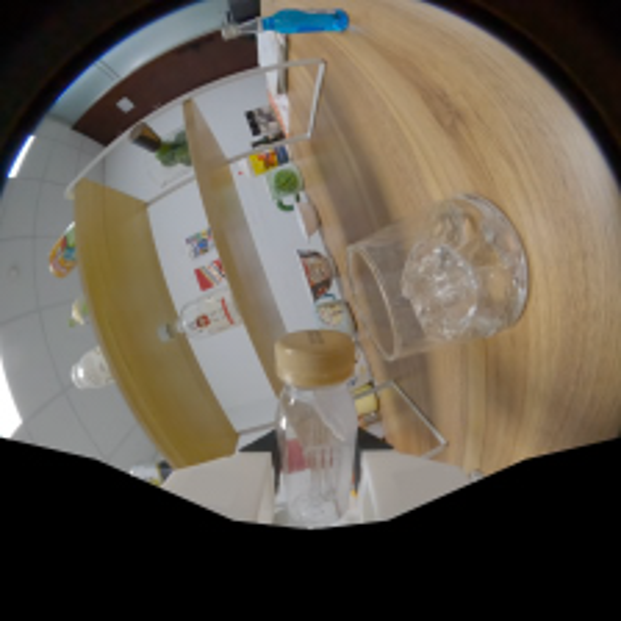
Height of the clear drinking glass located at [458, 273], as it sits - 3.1 in.
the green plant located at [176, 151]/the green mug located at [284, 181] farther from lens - The green mug.
